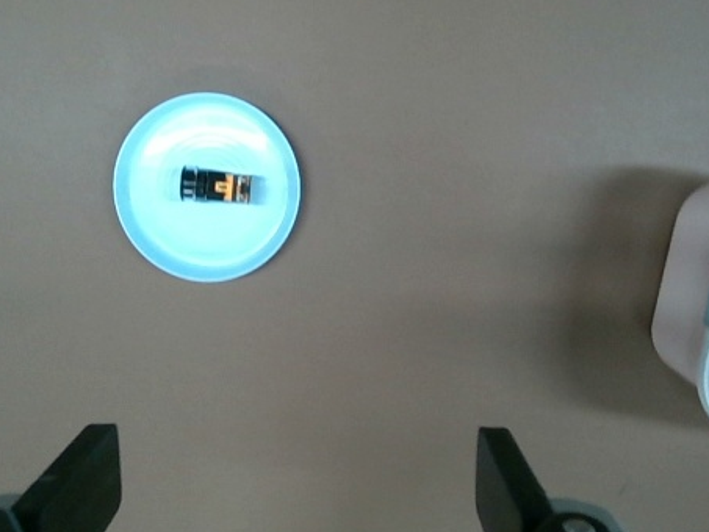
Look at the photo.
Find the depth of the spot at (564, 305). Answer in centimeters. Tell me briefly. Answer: The spot at (564, 305) sits 62.8 cm from the camera.
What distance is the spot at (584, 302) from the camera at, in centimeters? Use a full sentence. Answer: The estimated depth of the spot at (584, 302) from the camera is 62.7 cm.
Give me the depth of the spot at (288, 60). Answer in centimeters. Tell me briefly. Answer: The spot at (288, 60) sits 58.5 cm from the camera.
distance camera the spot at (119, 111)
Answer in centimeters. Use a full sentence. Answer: The image puts the spot at (119, 111) at a depth of 58.9 cm.
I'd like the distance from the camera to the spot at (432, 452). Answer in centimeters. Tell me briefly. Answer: The spot at (432, 452) sits 64.9 cm from the camera.
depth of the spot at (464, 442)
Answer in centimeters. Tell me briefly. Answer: The spot at (464, 442) is at a depth of 64.8 cm.
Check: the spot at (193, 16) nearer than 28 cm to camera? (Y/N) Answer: N
